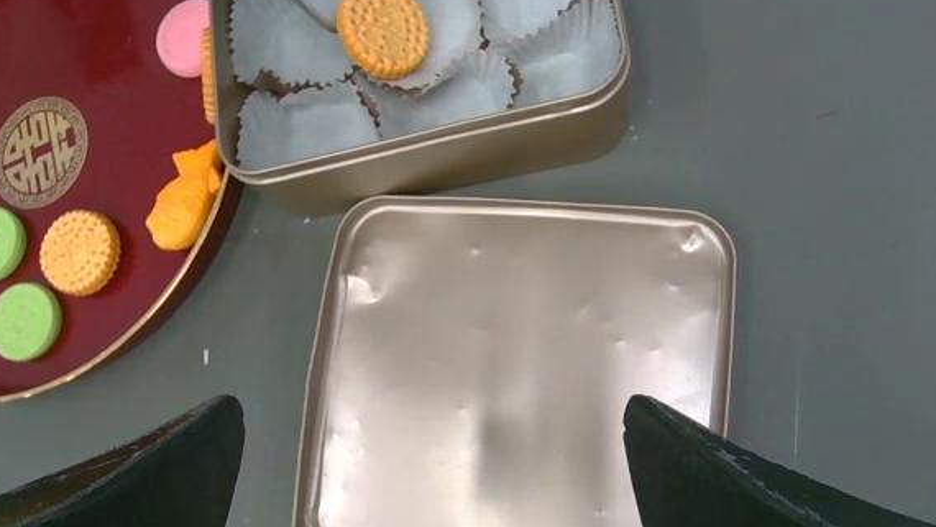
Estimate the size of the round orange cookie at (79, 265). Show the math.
Real size ≈ 4.9 cm
Opposite edges: (79, 210), (79, 296)
Size in the image = 296 − 210 = 86 px
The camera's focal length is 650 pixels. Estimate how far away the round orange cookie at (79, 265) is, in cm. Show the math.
Distance from the camera = focal length × real size ÷ size in the image = 650 × 4.9 ÷ 86 = 37.0 cm
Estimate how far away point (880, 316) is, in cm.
26.9
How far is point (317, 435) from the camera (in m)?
0.32
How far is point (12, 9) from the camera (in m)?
0.41
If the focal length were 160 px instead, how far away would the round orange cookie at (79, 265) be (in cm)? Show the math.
Distance from the camera = focal length × real size ÷ size in the image = 160 × 4.9 ÷ 86 = 9.1 cm
